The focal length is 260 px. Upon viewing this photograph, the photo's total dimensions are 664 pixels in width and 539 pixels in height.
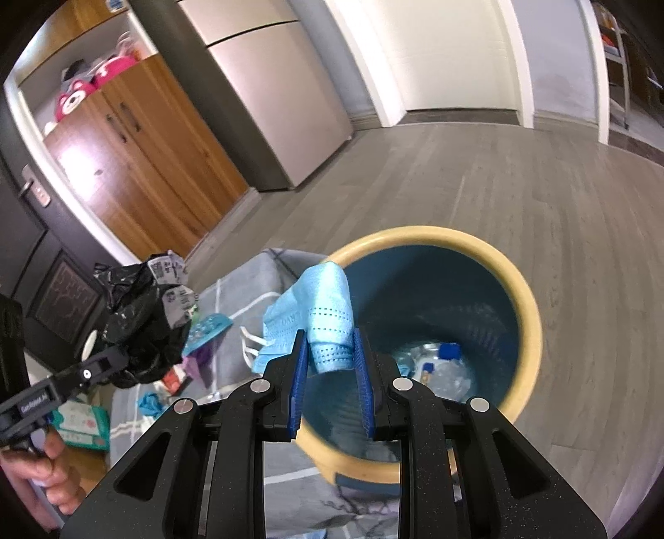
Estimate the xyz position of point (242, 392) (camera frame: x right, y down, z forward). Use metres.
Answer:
(-0.029, 0.038, 0.073)

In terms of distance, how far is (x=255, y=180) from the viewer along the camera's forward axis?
1156 mm

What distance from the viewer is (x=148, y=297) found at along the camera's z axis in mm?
154

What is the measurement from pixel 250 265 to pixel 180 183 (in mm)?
724

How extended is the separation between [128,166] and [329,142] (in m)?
0.913

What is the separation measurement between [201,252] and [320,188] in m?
0.577

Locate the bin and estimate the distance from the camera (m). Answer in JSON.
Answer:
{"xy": [529, 332], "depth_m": 0.154}

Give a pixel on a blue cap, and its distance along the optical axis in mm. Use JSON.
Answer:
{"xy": [450, 351], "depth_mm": 380}

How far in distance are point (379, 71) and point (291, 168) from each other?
756mm

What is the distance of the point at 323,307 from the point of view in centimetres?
11.7

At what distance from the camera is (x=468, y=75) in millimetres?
893

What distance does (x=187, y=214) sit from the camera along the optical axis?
91.1 cm

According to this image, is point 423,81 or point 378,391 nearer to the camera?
point 378,391

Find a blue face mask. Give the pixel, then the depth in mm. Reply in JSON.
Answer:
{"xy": [320, 315], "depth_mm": 115}

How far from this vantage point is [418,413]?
64 millimetres

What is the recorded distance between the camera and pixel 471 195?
64.6 centimetres

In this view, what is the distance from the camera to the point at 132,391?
0.364m

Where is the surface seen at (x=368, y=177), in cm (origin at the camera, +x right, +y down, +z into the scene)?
(13.7, -36.7, 91.8)

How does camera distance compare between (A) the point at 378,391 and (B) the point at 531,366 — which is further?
(B) the point at 531,366

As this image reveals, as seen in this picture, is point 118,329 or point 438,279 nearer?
point 118,329
